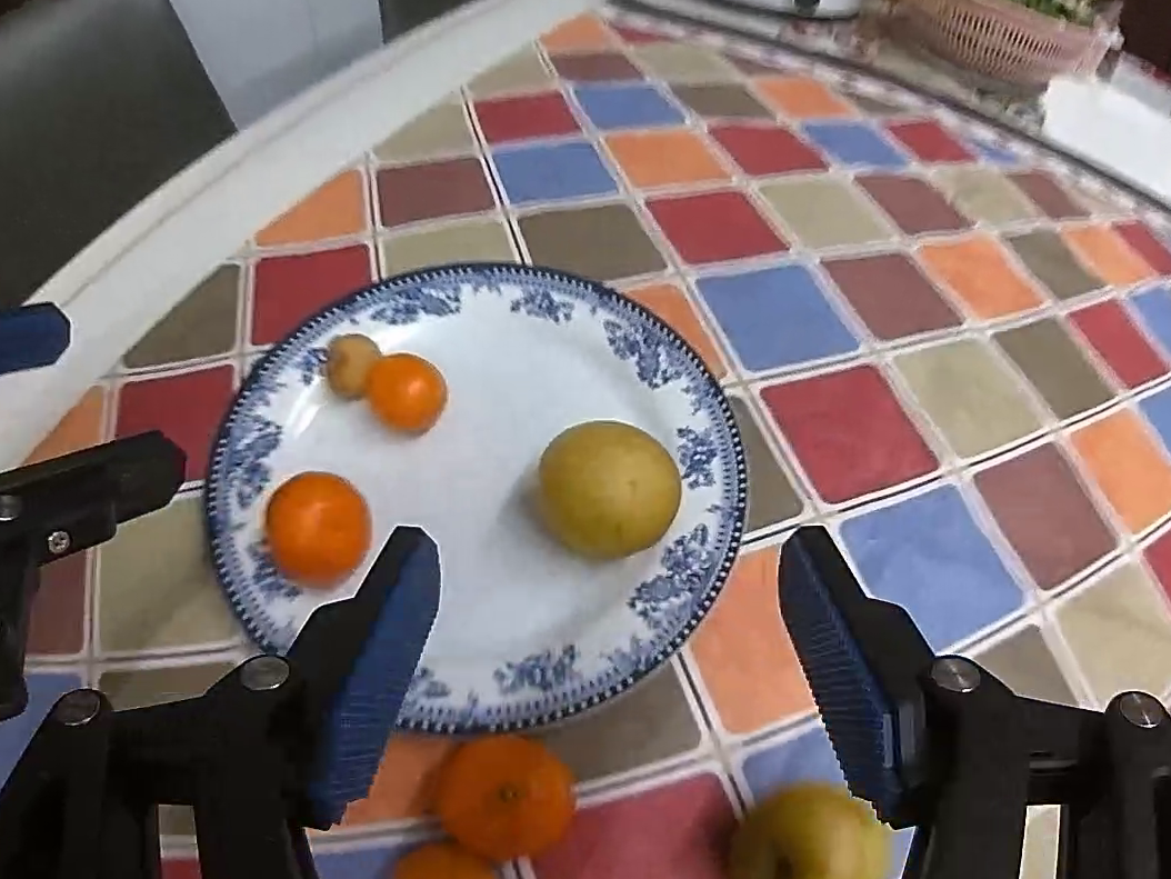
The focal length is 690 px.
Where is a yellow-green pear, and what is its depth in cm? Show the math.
Location: (611, 488)
Edges: (554, 438), (658, 542)
Size in pixels = sqrt((658 - 554)^2 + (542 - 438)^2) = 147 px
Physical size ≈ 4.9 cm
Distance = focal length * physical size / size in pixels = 690 * 4.9 / 147 = 23.0 cm
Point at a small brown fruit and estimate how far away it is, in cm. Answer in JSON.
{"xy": [352, 363], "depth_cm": 27.3}
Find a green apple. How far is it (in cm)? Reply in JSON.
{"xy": [808, 852], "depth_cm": 14.4}
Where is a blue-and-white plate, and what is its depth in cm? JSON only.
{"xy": [656, 358], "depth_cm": 30.1}
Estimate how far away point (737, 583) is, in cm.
24.4
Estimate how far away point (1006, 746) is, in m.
0.061
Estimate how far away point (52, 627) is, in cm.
19.8
